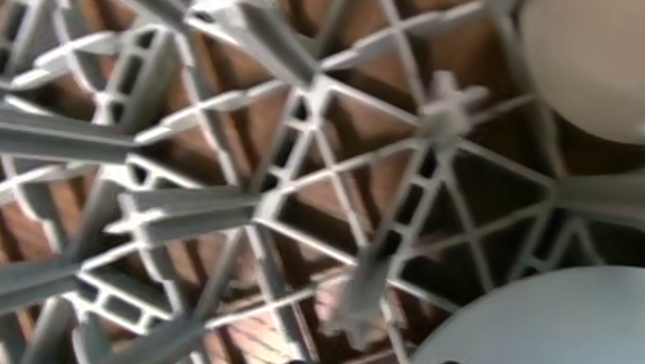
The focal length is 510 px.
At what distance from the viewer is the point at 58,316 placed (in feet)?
0.682

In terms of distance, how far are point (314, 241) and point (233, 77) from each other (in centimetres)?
6.8

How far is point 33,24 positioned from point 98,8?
0.95 inches

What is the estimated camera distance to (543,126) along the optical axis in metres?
0.172

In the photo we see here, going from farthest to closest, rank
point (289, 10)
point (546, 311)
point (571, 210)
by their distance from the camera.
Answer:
1. point (289, 10)
2. point (571, 210)
3. point (546, 311)

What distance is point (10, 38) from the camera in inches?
8.14

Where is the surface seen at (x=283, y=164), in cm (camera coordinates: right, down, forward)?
(-1.4, -0.6, 19.1)

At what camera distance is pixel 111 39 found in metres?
0.197

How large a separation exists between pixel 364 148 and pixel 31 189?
129mm

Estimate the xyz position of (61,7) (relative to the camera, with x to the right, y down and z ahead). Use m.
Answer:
(-0.096, -0.064, 0.199)

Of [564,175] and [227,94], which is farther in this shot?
[227,94]

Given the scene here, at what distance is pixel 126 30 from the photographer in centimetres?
20.0

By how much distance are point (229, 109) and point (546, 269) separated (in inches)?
5.09

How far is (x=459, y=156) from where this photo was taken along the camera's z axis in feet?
0.585

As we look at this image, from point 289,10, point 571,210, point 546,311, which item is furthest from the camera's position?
point 289,10

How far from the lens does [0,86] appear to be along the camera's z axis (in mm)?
211

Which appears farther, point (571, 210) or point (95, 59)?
point (95, 59)

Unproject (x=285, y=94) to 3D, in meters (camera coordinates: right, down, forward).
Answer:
(-0.013, -0.032, 0.190)

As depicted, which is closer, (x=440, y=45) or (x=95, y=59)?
(x=440, y=45)

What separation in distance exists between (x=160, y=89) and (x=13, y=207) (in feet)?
0.262

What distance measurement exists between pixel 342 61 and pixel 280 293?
0.292 ft

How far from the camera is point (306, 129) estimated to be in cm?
18.4

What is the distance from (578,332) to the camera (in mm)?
104
